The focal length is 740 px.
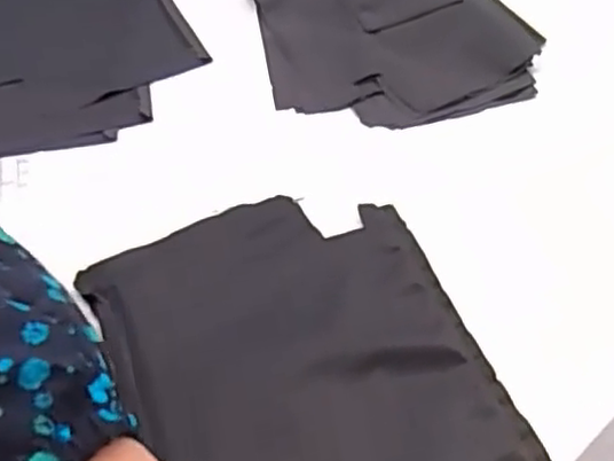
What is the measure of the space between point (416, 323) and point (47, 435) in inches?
6.93

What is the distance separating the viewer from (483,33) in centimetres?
51.2

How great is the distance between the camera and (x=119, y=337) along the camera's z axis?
35.9cm

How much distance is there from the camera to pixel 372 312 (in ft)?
1.212

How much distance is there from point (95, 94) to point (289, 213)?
15.8 cm

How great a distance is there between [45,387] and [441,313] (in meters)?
0.190

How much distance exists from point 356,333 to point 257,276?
6.0 centimetres

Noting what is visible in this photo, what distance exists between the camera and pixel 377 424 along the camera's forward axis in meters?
0.332

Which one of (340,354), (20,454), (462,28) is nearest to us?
(20,454)

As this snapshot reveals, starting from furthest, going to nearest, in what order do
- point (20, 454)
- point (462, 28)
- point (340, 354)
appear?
point (462, 28)
point (340, 354)
point (20, 454)

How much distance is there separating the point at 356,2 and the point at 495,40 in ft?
0.350

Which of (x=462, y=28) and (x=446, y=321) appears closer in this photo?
(x=446, y=321)

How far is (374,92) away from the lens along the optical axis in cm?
48.6

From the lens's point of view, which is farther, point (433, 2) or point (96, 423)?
point (433, 2)

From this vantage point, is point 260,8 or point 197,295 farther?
point 260,8

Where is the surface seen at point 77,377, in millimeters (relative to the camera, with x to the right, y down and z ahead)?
(-78, 50, 270)

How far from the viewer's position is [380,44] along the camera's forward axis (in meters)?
0.510

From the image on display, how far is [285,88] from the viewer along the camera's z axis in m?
0.491

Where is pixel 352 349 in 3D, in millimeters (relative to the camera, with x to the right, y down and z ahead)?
(22, 55, 355)

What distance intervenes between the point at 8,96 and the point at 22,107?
1.8 cm

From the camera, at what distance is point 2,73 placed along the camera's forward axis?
49.0 centimetres

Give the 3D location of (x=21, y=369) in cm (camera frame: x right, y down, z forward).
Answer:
(-9.4, 4.6, 26.3)

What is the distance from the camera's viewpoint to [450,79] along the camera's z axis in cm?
48.9
